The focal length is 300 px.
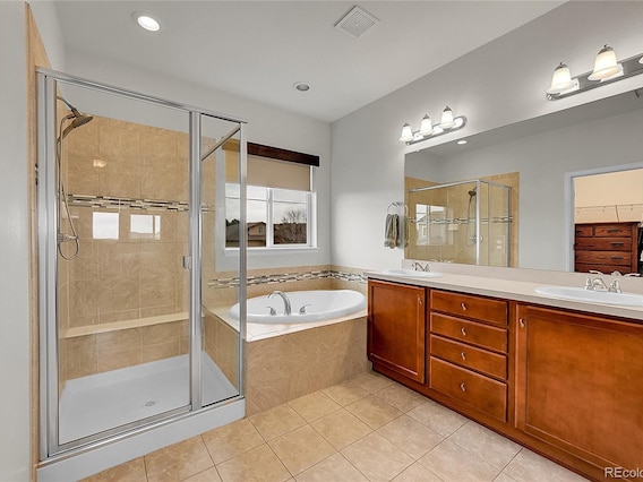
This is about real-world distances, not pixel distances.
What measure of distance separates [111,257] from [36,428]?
4.38ft

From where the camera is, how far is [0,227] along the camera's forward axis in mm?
881

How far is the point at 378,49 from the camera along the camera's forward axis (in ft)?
7.73

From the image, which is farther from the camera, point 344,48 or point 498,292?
point 344,48

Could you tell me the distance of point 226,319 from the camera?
211 centimetres

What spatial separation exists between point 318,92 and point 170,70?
137cm

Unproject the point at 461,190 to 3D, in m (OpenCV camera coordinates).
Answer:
(1.17, -0.42, 2.55)

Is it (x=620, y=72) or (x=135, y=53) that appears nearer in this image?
(x=620, y=72)

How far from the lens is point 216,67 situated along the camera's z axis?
8.46ft

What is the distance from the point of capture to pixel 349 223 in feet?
11.8

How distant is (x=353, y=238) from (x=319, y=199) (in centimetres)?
67

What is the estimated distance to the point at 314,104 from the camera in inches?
130

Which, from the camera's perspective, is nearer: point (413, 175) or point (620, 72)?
point (620, 72)

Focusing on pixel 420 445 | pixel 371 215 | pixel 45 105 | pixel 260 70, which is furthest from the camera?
pixel 371 215

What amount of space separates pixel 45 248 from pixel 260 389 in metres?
1.49

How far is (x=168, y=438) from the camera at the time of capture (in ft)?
5.62

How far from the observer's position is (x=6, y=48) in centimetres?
96

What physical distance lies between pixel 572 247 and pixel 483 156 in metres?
0.90

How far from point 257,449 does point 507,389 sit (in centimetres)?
146

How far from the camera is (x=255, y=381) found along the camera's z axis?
2030 mm

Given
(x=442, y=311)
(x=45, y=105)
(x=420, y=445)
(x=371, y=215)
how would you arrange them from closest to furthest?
(x=45, y=105), (x=420, y=445), (x=442, y=311), (x=371, y=215)

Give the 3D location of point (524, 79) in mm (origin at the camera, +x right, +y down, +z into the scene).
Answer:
(1435, -1142, 2156)

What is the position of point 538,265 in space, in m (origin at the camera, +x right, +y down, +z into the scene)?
(1.48, 0.17, 2.09)
